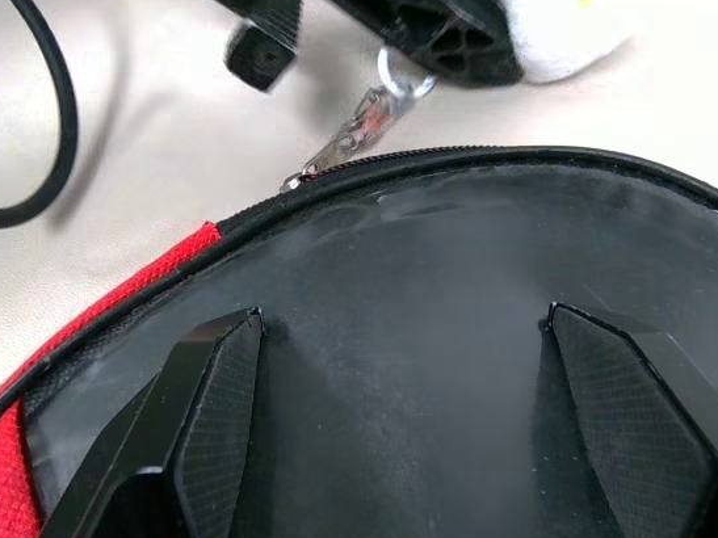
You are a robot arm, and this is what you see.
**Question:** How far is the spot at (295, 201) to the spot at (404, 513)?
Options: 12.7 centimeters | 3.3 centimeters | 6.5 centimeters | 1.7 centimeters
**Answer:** 6.5 centimeters

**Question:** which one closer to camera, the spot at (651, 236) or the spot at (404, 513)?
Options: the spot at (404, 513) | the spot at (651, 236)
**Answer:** the spot at (404, 513)

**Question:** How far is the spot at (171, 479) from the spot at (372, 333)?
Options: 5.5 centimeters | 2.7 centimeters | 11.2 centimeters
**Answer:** 5.5 centimeters

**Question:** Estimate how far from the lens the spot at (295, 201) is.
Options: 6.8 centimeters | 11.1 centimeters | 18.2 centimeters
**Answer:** 11.1 centimeters

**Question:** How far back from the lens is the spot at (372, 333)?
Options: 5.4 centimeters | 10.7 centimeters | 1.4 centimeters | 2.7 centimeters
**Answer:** 10.7 centimeters

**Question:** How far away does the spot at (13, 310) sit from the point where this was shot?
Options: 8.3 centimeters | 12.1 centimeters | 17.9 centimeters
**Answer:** 12.1 centimeters

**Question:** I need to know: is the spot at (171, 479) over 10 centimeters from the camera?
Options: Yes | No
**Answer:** No

